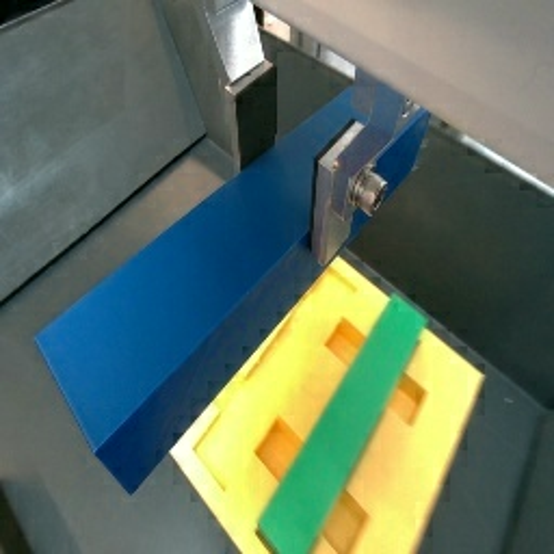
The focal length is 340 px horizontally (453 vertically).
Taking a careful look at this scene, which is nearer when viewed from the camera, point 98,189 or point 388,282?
point 388,282

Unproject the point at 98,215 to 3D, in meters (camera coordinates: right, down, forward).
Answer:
(-0.238, -0.064, 0.463)

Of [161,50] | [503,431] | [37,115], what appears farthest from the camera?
[161,50]

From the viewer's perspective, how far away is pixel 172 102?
52.3cm

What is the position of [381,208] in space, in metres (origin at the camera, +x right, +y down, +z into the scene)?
(0.135, -0.062, 0.411)

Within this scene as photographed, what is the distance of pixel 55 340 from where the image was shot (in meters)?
0.115

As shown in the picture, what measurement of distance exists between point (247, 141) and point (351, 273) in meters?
0.238

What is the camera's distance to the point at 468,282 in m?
0.367

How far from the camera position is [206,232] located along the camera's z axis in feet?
0.459

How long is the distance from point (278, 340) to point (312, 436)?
9.0 cm

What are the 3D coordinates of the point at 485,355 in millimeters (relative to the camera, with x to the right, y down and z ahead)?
(245, 68, 382)

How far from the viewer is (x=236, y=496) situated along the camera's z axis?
0.270 m

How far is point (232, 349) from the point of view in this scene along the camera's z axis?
0.133 metres

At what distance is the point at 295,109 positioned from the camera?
43.8cm

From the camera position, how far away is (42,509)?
31.1 cm

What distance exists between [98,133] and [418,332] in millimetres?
449

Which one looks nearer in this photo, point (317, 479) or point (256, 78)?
point (256, 78)

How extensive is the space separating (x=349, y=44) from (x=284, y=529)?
23.8cm

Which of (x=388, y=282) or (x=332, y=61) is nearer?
(x=332, y=61)

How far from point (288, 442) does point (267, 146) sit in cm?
21.4

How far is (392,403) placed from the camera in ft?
1.078

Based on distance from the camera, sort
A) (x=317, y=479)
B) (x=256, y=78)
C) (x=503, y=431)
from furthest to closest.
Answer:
1. (x=503, y=431)
2. (x=317, y=479)
3. (x=256, y=78)

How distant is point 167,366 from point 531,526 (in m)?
0.354
